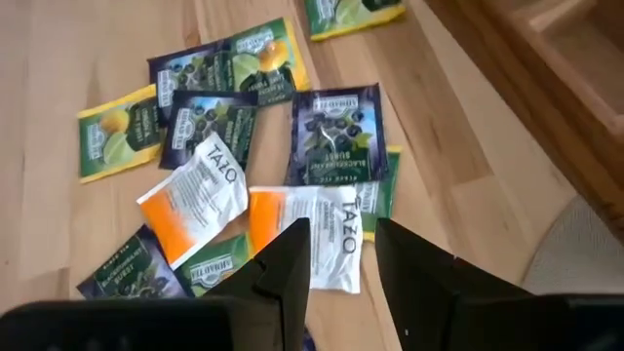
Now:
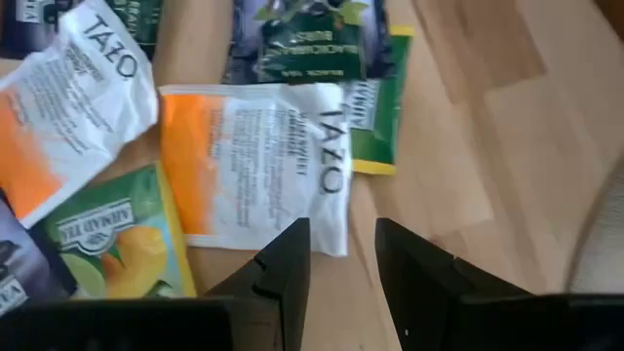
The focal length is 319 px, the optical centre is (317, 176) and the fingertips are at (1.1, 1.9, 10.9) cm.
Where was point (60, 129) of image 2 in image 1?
[194, 212]
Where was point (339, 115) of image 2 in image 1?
[354, 205]
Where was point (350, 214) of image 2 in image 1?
[361, 266]
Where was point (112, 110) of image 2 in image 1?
[223, 201]
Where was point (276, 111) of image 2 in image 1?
[316, 202]
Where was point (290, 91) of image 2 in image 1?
[325, 190]
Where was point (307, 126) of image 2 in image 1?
[335, 211]
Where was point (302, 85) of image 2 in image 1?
[332, 186]
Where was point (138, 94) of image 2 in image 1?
[237, 191]
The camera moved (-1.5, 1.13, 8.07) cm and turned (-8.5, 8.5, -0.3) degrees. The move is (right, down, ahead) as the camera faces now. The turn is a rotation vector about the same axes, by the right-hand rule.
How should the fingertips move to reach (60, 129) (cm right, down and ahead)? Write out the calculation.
In image 1: (194, 212)
Lens distortion: small
Corrected for the turn = (194, 212) rotated by (8.5, -8.5, 0.3) degrees = (137, 164)
Disparity in x = 137 - 60 = 77 px
Pixels from centre = 137 - 317 = -180 px
Depth = (focal length · move right - pixels from centre · move ahead) / disparity = (319 · (-1.5) - (-180) · 8.07) / 77 = (-478.5 - (-1452.6)) / 77 = 974.1 / 77 = 12.7 cm
Right of the camera ≈ -10.4 cm
Down from the camera ≈ -1.9 cm
From the fingertips = (right, down, depth) - fingertips = (-10.4, -1.9, 12.7) - (1.1, 1.9, 10.9) = (-11.5, -3.8, 1.8) cm
Between the fingers? no
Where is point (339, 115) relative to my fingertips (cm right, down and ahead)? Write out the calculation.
In image 1: (354, 205)
Lens distortion: small
Corrected for the turn = (354, 205) rotated by (8.5, -8.5, 0.3) degrees = (306, 158)
Disparity in y = 158 - 115 = 43 px
Pixels from centre = 158 - 176 = -18 px
Depth = (focal length · move down - pixels from centre · move ahead) / disparity = (319 · 1.13 - (-18) · 8.07) / 43 = (360.47 - (-145.26)) / 43 = 505.73 / 43 = 11.8 cm
Right of the camera = (x - centre x) · depth / focal length = (339 - 317) · 11.8 / 319 = 0.8 cm
Down from the camera = (y - centre y) · depth / focal length = (115 - 176) · 11.8 / 319 = -2.3 cm
From the fingertips = (right, down, depth) - fingertips = (0.8, -2.3, 11.8) - (1.1, 1.9, 10.9) = (-0.3, -4.2, 0.9) cm
Between the fingers? no
